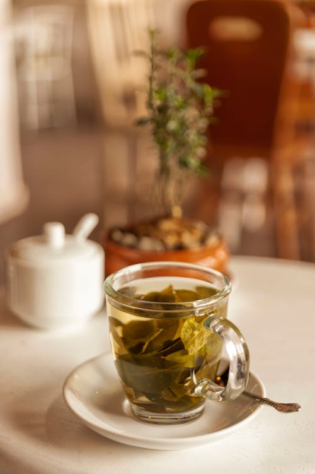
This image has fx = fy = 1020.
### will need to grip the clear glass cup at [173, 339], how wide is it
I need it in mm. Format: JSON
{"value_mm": 87}

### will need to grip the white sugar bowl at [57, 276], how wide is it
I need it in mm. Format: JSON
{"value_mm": 95}

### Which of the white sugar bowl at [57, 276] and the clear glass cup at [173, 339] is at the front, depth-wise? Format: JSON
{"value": "clear glass cup"}

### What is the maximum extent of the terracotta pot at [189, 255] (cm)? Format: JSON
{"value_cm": 11.6}

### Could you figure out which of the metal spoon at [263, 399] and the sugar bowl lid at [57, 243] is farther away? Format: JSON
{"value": "sugar bowl lid"}

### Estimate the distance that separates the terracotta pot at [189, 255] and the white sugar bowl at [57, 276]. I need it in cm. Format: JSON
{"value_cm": 13.4}

